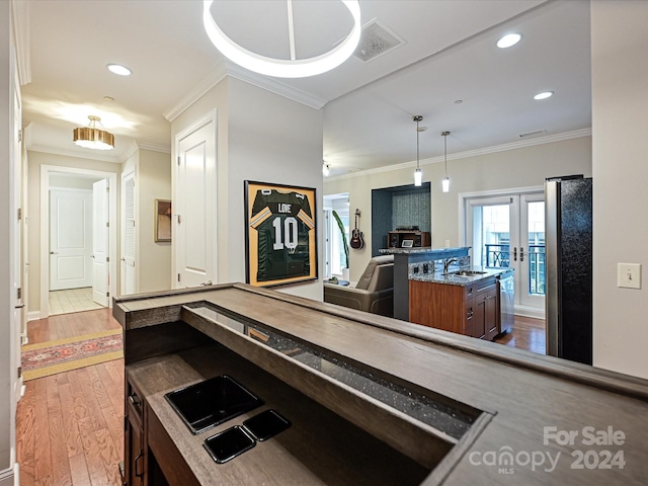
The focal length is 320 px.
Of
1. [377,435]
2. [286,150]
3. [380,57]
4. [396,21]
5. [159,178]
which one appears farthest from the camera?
[159,178]

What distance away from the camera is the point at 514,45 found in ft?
7.84

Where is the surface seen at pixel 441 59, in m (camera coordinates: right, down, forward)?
(0.96, -1.49, 2.57)

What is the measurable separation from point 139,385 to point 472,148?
5601 millimetres

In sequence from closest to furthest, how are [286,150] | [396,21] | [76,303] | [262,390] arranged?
[262,390] → [396,21] → [286,150] → [76,303]

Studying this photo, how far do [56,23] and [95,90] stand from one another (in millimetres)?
1078

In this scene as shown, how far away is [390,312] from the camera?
14.2ft

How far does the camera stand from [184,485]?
0.90 m

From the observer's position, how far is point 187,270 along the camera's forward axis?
315 cm

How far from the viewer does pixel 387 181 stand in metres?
6.76

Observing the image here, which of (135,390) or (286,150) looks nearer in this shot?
(135,390)

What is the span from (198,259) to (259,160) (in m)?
1.08

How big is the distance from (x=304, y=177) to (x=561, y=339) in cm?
246

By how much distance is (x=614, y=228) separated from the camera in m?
1.60

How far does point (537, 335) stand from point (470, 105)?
3.10m

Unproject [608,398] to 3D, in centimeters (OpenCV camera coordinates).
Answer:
(56, 31, 63)

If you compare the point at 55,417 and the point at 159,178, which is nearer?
the point at 55,417

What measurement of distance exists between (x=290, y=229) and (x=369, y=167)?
431 cm

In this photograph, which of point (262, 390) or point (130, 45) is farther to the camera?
point (130, 45)

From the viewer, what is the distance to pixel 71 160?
523cm

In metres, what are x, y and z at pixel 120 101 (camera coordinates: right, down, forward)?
(-2.11, -1.47, 3.31)

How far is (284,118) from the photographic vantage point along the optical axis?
2.98 metres

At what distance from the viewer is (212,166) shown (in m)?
2.79
